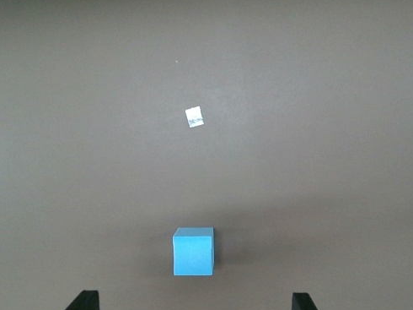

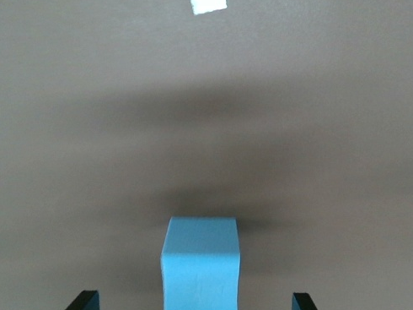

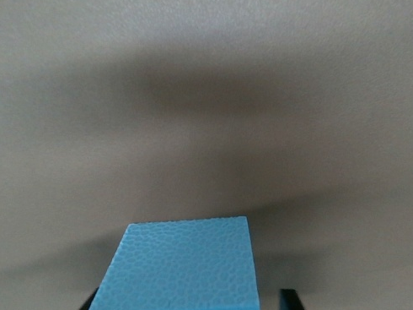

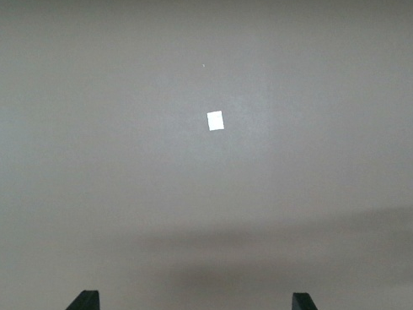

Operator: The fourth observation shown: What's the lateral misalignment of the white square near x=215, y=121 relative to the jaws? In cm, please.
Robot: 0.6 cm to the right
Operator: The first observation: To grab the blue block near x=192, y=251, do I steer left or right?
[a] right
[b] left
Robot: b
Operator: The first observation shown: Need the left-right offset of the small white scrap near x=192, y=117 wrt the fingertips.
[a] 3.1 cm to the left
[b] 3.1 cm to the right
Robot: a
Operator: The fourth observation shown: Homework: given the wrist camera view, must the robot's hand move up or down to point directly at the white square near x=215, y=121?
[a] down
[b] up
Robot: b
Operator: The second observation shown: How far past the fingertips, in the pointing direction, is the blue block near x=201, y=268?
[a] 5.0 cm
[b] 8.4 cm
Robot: b
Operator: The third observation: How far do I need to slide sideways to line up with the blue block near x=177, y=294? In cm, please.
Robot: 0.4 cm to the left
